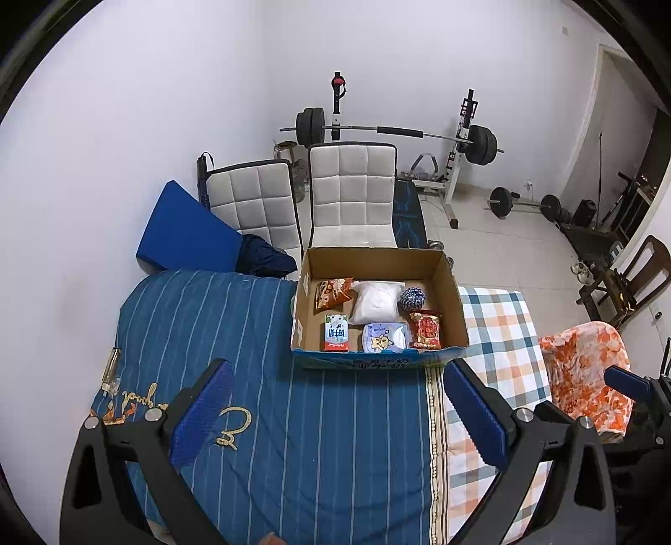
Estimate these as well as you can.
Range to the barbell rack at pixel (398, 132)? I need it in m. 1.55 m.
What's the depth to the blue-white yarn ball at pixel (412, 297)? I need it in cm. 56 cm.
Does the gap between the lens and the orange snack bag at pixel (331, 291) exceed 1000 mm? No.
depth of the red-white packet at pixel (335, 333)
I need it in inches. 21 in.
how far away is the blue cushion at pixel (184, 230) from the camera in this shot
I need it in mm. 755 mm.
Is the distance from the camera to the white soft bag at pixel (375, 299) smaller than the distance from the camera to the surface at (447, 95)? Yes.
